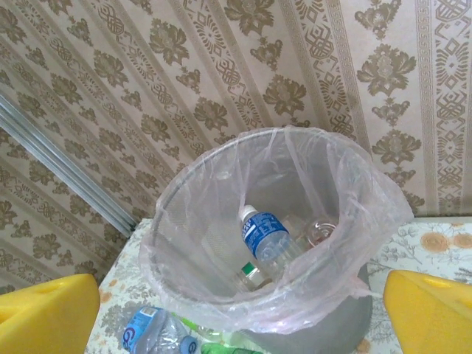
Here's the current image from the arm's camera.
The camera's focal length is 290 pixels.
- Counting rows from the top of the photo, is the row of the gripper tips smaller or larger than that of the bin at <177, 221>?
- The row number is larger for the gripper tips.
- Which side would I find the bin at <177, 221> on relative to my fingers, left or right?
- I'd say left.
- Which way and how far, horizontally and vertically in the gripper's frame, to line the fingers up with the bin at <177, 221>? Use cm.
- Shift 8.4 centimetres to the left and 15.5 centimetres down.
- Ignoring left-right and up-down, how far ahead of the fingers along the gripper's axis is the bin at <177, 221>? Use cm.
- It's 26.9 centimetres.
